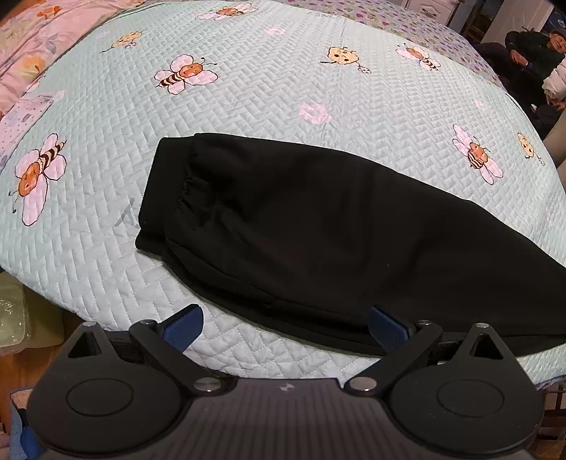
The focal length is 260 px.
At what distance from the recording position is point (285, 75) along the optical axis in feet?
1.398

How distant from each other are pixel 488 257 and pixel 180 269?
399 millimetres

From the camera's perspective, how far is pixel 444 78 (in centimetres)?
55.8

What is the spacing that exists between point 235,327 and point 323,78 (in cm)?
45.6

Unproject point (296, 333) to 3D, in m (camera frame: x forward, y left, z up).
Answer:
(0.241, -0.009, -0.085)

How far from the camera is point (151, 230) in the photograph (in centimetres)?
23.8

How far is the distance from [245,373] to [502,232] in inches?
16.90

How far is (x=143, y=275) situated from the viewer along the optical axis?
9.83 inches

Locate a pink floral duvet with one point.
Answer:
(28, 46)

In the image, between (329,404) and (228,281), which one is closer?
(329,404)

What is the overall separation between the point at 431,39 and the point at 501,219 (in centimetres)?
92.9

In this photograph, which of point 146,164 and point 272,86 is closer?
point 146,164

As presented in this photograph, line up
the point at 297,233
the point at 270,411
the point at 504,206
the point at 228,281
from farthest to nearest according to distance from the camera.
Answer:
the point at 504,206
the point at 297,233
the point at 228,281
the point at 270,411

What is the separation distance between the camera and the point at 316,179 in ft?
0.938

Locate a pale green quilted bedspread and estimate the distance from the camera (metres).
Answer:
(248, 88), 0.396 metres

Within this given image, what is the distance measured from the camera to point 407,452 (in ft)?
0.115

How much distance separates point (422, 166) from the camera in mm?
375

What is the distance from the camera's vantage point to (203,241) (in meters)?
0.233

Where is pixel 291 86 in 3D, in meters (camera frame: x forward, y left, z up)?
(0.412, -0.007, 0.277)
